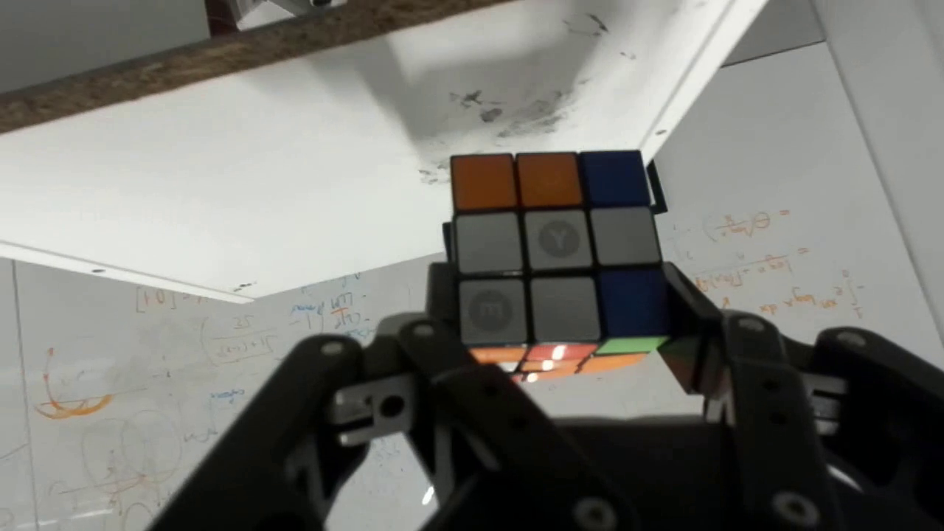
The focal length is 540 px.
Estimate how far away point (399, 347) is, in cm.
11.7
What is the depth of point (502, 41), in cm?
16.7
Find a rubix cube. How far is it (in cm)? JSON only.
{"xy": [552, 238], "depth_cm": 15.3}
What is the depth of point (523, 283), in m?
0.148
